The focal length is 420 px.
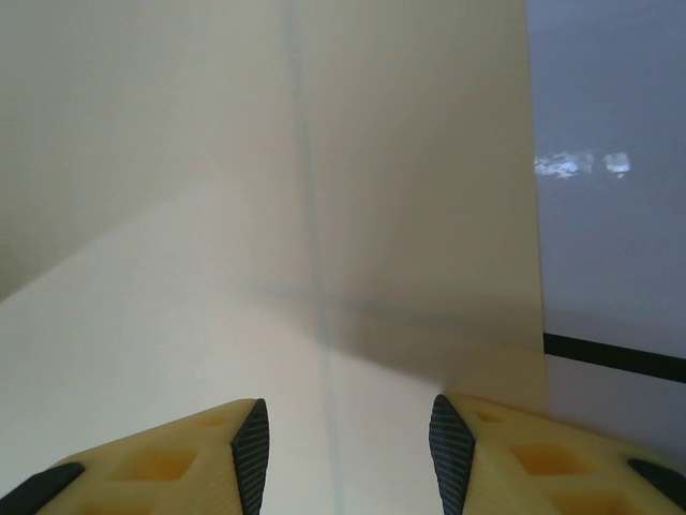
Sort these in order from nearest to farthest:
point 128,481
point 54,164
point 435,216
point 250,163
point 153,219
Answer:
point 128,481, point 435,216, point 250,163, point 153,219, point 54,164

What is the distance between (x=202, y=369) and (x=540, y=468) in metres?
0.119

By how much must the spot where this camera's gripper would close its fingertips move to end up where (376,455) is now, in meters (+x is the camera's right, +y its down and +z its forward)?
(0.007, 0.016, 0.017)

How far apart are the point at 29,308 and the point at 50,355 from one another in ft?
0.108

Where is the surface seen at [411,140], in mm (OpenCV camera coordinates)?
(13, -23, 81)

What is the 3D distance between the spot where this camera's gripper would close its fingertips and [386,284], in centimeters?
3.0

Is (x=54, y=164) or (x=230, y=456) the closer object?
(x=230, y=456)

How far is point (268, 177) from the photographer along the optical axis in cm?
10.7

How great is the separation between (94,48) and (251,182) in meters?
0.082

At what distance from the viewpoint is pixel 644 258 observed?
6.3 centimetres

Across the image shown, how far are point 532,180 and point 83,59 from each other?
6.10 inches

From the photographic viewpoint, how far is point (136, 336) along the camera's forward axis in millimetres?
180

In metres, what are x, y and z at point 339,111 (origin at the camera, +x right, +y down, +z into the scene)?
(-0.001, -0.032, 0.089)

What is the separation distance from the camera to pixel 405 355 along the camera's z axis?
9.6cm

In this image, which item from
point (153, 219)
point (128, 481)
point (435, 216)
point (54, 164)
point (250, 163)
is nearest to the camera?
point (128, 481)

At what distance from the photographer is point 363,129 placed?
87mm

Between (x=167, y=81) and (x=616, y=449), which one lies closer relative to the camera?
(x=616, y=449)

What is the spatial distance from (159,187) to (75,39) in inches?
2.47

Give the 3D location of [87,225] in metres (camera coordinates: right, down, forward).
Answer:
(-0.110, -0.016, 0.181)

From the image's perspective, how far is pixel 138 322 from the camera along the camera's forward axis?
0.573 feet

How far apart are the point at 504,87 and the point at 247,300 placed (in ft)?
0.292

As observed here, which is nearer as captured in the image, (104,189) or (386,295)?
(386,295)

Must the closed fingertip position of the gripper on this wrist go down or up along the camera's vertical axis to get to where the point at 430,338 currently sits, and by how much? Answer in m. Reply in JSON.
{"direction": "up", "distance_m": 0.018}

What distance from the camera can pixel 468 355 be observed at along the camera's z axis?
8.6 cm

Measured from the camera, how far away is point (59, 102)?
16.6 cm

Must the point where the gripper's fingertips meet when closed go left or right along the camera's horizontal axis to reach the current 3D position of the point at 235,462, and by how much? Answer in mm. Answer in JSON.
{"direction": "left", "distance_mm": 21}

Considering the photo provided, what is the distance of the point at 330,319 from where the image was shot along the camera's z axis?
0.107 m
